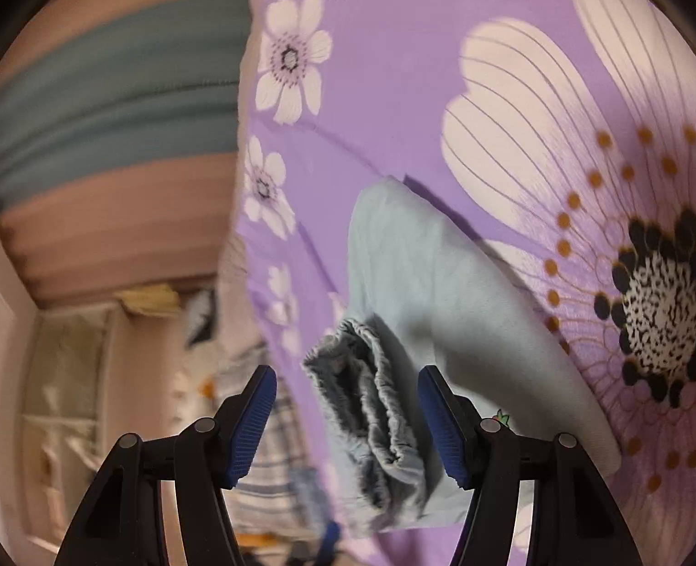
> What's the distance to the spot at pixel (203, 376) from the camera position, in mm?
I'd estimate 1200 millimeters.
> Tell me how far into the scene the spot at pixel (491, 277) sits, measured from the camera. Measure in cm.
That's 11.5 centimeters.
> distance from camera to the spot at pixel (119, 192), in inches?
Somewhere near 42.8 inches.
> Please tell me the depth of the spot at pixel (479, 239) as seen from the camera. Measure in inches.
Looks like 5.4 inches.
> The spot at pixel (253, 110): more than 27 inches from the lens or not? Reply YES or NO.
NO
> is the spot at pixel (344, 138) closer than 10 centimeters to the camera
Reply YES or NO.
NO
